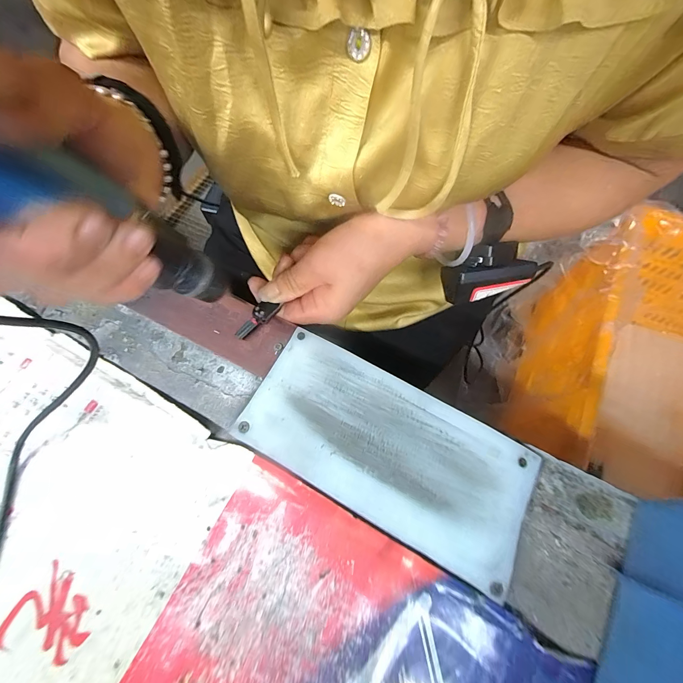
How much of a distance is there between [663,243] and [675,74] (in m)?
0.52

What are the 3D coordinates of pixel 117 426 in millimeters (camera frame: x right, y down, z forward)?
(-166, 63, 237)

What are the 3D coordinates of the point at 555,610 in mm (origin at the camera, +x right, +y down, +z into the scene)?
(130, 163, 194)

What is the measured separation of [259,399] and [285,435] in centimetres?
3.3

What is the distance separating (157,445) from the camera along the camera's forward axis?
229 millimetres

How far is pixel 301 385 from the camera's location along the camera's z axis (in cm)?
23.7

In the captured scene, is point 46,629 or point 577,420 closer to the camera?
point 46,629

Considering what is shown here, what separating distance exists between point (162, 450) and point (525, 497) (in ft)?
0.82

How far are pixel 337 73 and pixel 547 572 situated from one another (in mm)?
317

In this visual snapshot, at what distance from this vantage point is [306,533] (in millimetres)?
209

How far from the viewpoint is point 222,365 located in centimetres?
25.3

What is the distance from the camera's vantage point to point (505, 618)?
0.19 metres

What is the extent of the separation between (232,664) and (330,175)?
0.987 ft

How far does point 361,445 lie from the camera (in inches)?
8.72

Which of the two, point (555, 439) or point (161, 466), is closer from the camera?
point (161, 466)

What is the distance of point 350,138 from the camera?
0.597 feet

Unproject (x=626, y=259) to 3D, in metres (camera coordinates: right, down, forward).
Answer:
(0.402, -0.116, 0.450)

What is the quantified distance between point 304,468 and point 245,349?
10.2 cm

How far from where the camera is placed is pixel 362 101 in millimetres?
169

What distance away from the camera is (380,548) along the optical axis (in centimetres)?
20.2

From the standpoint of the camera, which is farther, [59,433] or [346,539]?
[59,433]

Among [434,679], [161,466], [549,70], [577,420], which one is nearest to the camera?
[549,70]

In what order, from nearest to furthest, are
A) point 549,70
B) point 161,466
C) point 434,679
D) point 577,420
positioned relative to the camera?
point 549,70
point 434,679
point 161,466
point 577,420
